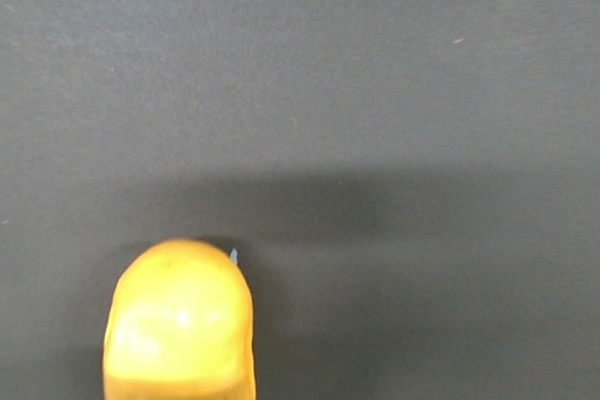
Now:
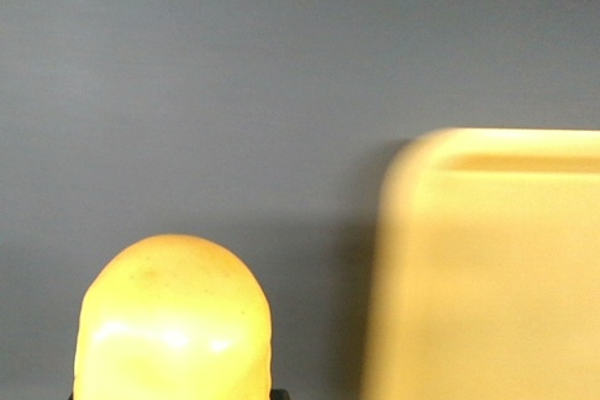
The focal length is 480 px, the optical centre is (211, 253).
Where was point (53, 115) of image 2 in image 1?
[371, 66]
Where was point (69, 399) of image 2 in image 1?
on the gripper
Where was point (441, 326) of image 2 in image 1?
out of view
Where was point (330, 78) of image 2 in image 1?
out of view
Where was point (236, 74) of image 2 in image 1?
out of view
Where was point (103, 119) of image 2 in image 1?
[449, 65]
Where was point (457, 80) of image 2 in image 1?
out of view
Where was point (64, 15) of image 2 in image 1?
out of view
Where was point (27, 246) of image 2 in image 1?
[321, 273]
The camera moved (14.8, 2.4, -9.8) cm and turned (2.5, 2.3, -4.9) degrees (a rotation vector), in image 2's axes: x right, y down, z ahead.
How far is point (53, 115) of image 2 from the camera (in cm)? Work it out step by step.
In image 1: (371, 66)
Lens distortion: small
Without the rotation = (371, 66) rotated by (-2.5, -2.3, 4.9) degrees = (362, 105)
Shift in x = 362 - 53 = 309 px
Pixels from centre = 362 - 211 = 151 px
Depth = (focal length * move right - pixels from centre * move ahead) / shift = (480 * 14.8 - 151 * (-9.8)) / 309 = (7104 - (-1479.8)) / 309 = 8583.8 / 309 = 27.8 cm
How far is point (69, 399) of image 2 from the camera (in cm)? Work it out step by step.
In image 1: it moves with the camera, so can't triangulate
Estimated depth ~ 14.8 cm
